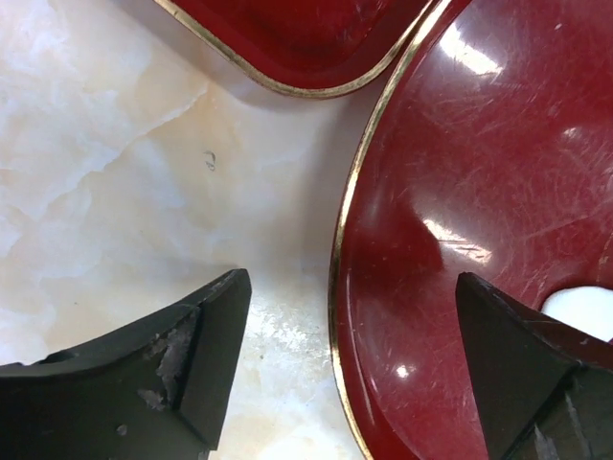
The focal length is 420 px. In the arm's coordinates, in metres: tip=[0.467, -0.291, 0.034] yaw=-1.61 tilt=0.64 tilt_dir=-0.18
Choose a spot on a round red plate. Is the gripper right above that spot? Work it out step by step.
Round red plate: at (550, 176)
Going straight down, the gripper lands at: (349, 282)
Gap right in the picture ≈ 0.078 m
Gap up in the picture ≈ 0.037 m
Picture right, in the arm's axes = (cos(yaw), sin(yaw)) = (cos(-1.61), sin(-1.61)) = (-0.039, -0.999)
Picture up, in the arm's axes = (-sin(yaw), cos(yaw)) = (0.999, -0.039)
Move = gap right × picture right + gap up × picture up = 0.078 × (-0.039, -0.999) + 0.037 × (0.999, -0.039) = (0.034, -0.079) m
New position = tip + move = (0.467, -0.291) + (0.034, -0.079) = (0.501, -0.370) m
Length of the move = √(0.034² + (-0.079)²) = 0.086 m
Lined up (within 0.02 m)? 0.086 ≥ 0.02, so no
